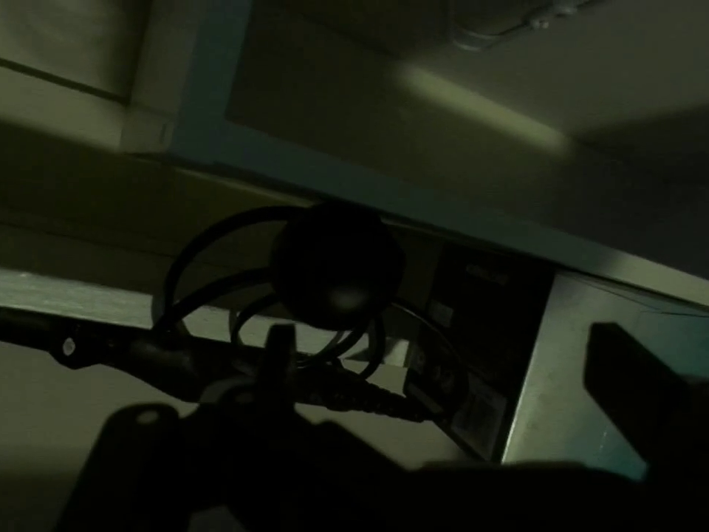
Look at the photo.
**Distance of point (472, 95) from the lens?**
Approximately 26 inches.

**From where the camera is, is point (216, 368) the more distant one compared to point (264, 50)?**
No.

**From where the camera stands, is point (482, 31) or point (122, 267) closer?**
Point (122, 267).

**Which one's further back, point (78, 165) or point (526, 389)?**
Point (78, 165).

